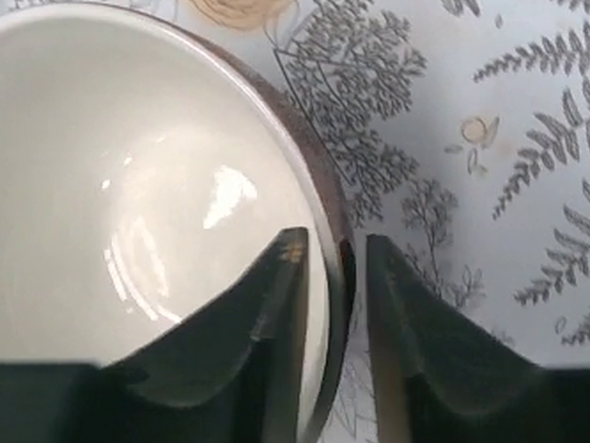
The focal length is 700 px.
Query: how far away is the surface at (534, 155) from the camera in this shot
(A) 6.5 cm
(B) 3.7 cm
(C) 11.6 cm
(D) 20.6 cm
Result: D
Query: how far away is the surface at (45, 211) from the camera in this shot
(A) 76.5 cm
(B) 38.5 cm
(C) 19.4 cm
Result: C
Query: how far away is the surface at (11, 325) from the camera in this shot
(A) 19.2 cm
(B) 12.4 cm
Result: A
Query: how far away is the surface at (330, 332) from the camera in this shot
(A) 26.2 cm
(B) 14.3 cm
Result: B
